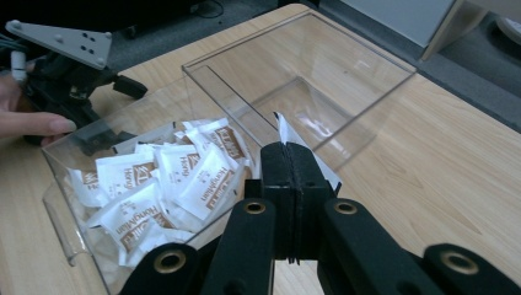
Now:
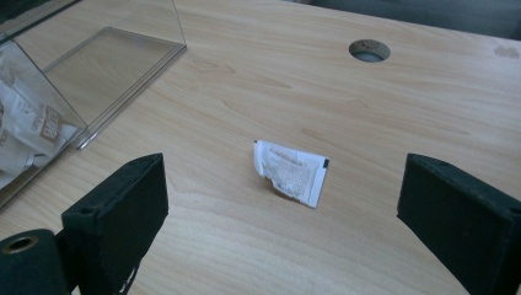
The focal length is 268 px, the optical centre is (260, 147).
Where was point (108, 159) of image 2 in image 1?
hidden
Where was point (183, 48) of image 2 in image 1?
[374, 137]
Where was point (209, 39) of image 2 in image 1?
[397, 132]
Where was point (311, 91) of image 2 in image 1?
[504, 250]
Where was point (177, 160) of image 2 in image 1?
hidden
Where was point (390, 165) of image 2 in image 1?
out of view
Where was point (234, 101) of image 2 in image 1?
[420, 226]
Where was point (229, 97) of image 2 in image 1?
[416, 219]
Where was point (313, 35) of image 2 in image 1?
[510, 172]
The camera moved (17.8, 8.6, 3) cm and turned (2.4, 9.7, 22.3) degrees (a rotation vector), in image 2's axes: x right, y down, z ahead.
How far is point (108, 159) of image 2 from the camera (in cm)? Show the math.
Match in image 1: hidden, so can't triangulate
Depth by eye ~ 25.4 cm
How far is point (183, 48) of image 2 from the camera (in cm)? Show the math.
Match in image 1: (374, 137)
Lens distortion: small
Without the rotation = (374, 137) rotated by (-2.4, -9.7, -22.3) degrees = (315, 116)
Disparity in x = 315 - 183 = 132 px
Pixels from centre = 315 - 260 = 55 px
Depth = (focal length * move right - pixels from centre * move ahead) / disparity = (268 * 17.8 - 55 * 3) / 132 = (4770.4 - 165) / 132 = 4605.4 / 132 = 34.9 cm
